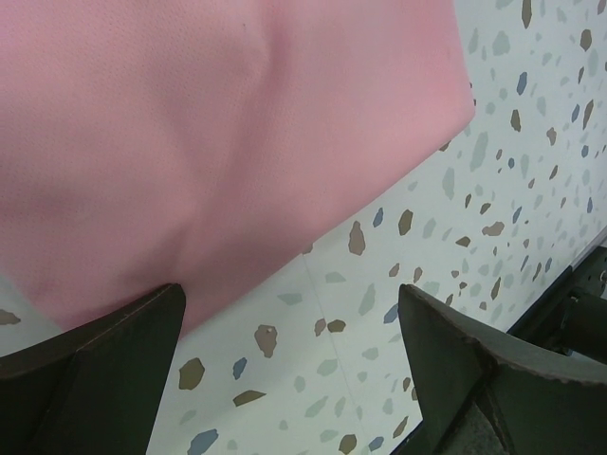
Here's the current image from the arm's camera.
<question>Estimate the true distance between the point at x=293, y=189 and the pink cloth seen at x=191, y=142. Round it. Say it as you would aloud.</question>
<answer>two inches</answer>
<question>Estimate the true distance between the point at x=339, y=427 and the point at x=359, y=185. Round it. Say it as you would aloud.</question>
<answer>six inches</answer>
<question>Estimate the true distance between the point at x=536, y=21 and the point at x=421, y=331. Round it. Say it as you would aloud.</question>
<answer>ten inches</answer>
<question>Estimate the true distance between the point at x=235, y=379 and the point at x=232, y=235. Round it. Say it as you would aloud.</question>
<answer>three inches</answer>
